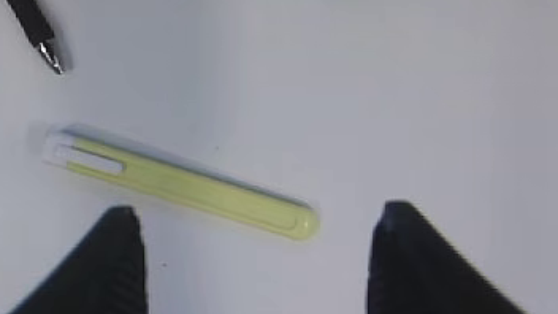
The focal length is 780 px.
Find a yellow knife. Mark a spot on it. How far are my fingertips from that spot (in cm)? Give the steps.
Where the fingertips would meet: at (252, 226), depth: about 12.1 cm
Yellow knife: at (179, 184), depth: about 35.2 cm
Ahead = object depth - fingertip depth = 35.2 - 12.1 = 23.1 cm
Right of the fingertips: about -3.5 cm
Down from the fingertips: about 3.0 cm
Total distance = sqrt(ahead^2 + right^2 + down^2) = sqrt(23.1^2 + (-3.5)^2 + 3.0^2) = 23.6 cm
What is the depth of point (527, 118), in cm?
35.8
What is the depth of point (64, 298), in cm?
8.8
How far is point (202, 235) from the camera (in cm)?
36.1
